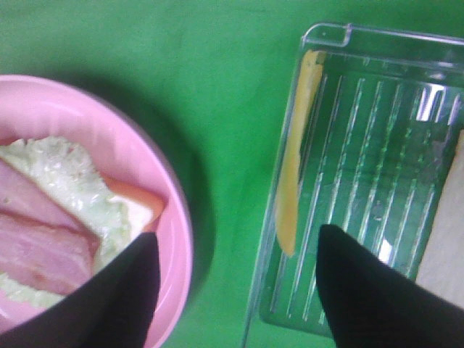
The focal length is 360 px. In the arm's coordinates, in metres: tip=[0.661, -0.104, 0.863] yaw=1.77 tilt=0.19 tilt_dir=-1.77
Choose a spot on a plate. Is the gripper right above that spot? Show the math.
Plate: pixel (39, 108)
Going straight down, the gripper lands at: (260, 158)
Offset right in the image ≈ -0.142 m
Offset up in the image ≈ 0.029 m
Image right, in the arm's axes = (cos(yaw), sin(yaw)) = (cos(1.77), sin(1.77)) = (-0.198, 0.980)
Image up, in the arm's axes = (-sin(yaw), cos(yaw)) = (-0.980, -0.198)
Move = offset right * image right + offset up * image up = -0.142 * (-0.198, 0.980) + 0.029 * (-0.980, -0.198) = (0.000, -0.145) m
New position = tip + move = (0.661, -0.104) + (0.000, -0.145) = (0.661, -0.249) m
Distance to move = sqrt(0.000^2 + (-0.145)^2) = 0.145 m
Lined up (within 0.02 m)? 0.145 >= 0.02, so no
